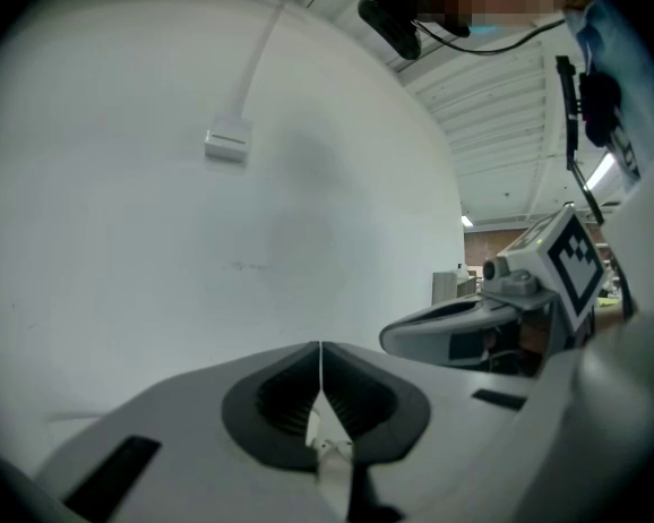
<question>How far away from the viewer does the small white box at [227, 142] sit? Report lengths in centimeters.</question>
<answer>24.2</answer>
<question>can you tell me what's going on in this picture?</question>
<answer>it's a wide-angle view from a gripper facing a mostly bare white wall, with another gripper-like device bearing a black and white marker on the right and a high white ceiling behind it.</answer>
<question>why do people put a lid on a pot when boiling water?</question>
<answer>it traps the heat so the water boils faster.</answer>
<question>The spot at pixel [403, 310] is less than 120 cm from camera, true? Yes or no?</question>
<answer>Yes</answer>
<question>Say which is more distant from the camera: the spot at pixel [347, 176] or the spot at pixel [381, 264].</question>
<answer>spot at pixel [381, 264]</answer>
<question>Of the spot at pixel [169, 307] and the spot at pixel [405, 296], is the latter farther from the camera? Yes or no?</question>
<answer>Yes</answer>
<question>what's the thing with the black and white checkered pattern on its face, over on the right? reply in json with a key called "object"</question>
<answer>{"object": "a white block with a square black and white marker on it, mounted on a gripper-like device"}</answer>
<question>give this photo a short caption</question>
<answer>gripper facing a blank white wall</answer>
